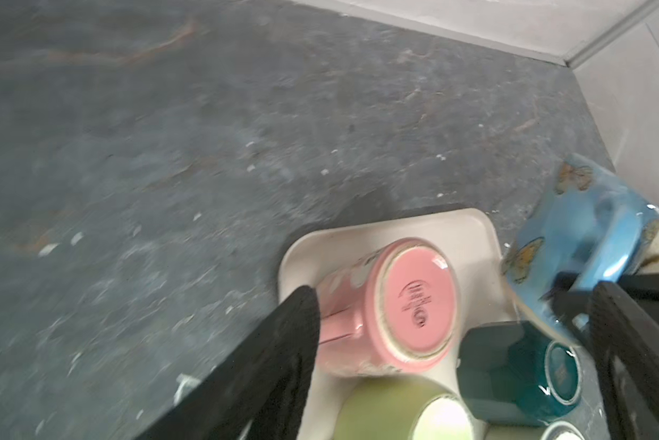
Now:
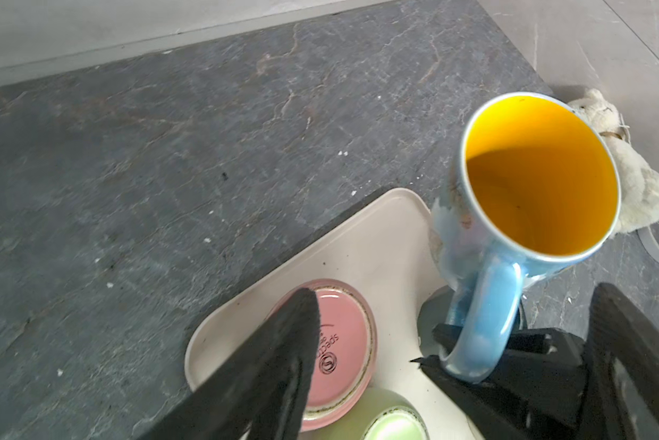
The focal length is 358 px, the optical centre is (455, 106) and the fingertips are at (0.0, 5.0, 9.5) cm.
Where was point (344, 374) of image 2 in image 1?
[431, 334]
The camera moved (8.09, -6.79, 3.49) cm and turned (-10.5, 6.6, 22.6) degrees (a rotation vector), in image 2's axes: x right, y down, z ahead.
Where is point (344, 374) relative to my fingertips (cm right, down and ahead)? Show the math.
Match in image 1: (431, 334)
Lens distortion: small
Corrected for the turn = (431, 334) rotated by (10.5, -6.6, -22.6) degrees = (464, 252)
Shift in y = 252 - 374 = -122 px
Pixels from centre = 252 - 106 = 146 px
Depth = (focal length * move down - pixels from centre * move ahead) / shift = (358 * (-6.79) - 146 * 3.49) / (-122) = (-2430.82 - 509.54) / (-122) = -2940.36 / (-122) = 24.1 cm
Right of the camera: about -7.5 cm
Down from the camera: about 16.9 cm
Offset = (right, down, depth) - fingertips = (-7.5, 16.9, 24.1) - (0.0, 5.0, 9.5) = (-7.5, 11.9, 14.6) cm
Between the fingers? no
